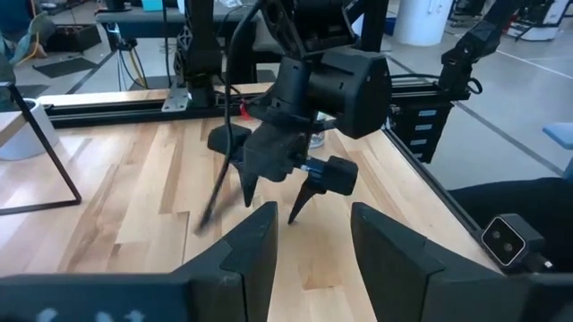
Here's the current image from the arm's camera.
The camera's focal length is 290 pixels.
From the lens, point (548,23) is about 4.04 m away.
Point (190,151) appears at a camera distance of 0.52 m.
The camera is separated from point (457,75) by 0.68 m.
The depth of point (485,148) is 2.06 m.
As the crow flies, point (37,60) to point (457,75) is 4.47 m.
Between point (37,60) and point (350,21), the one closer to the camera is point (350,21).
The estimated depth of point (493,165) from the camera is 1.90 m.
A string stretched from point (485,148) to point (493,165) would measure 0.21 m.
